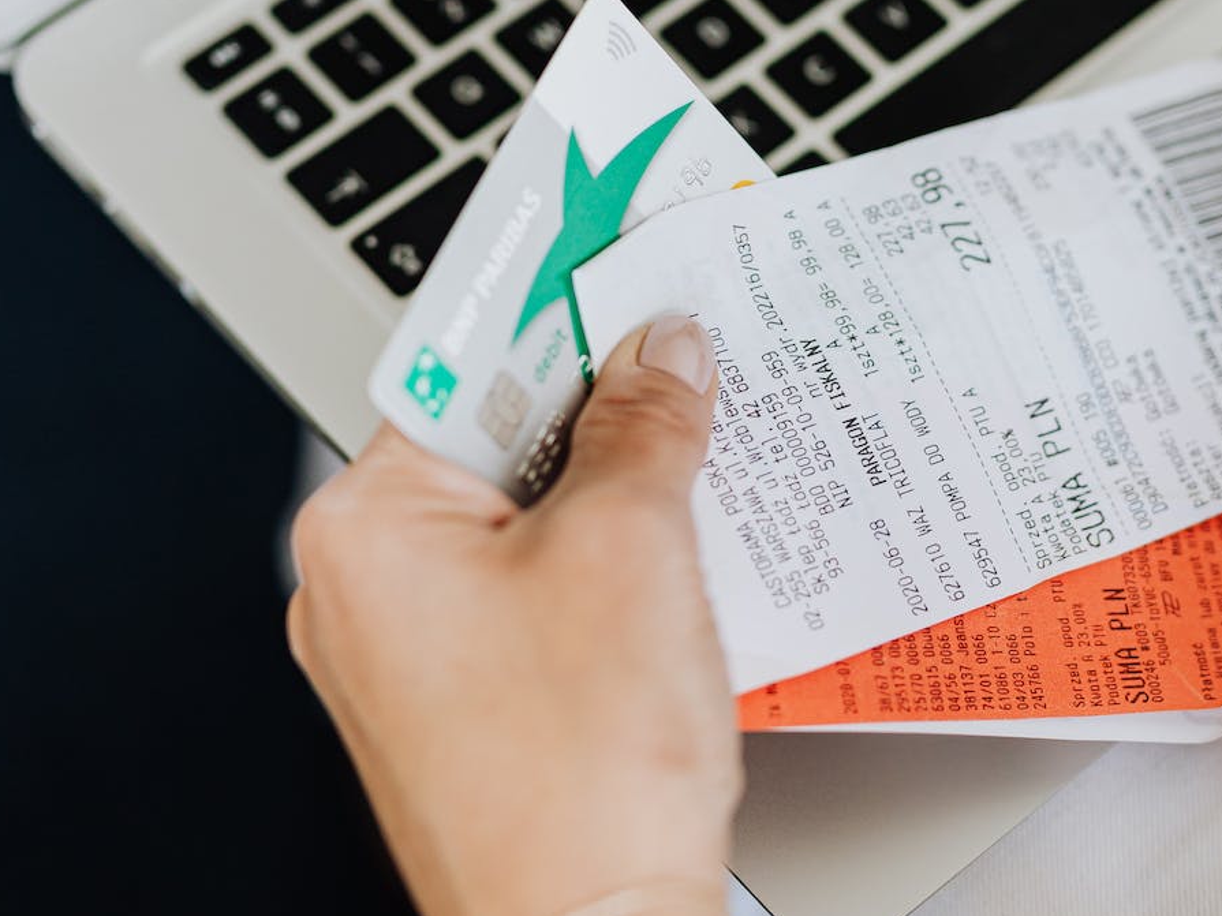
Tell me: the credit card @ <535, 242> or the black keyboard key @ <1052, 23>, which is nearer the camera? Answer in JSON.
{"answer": "credit card"}
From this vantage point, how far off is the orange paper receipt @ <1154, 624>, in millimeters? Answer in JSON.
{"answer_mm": 498}
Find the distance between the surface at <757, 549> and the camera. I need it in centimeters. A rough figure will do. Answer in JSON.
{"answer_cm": 47}
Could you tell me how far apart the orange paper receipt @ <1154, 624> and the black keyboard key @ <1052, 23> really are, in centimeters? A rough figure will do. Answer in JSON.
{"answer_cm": 14}
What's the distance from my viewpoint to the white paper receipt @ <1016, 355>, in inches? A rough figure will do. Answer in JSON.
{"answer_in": 20}
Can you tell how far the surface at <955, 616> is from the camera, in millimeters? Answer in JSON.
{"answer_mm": 480}
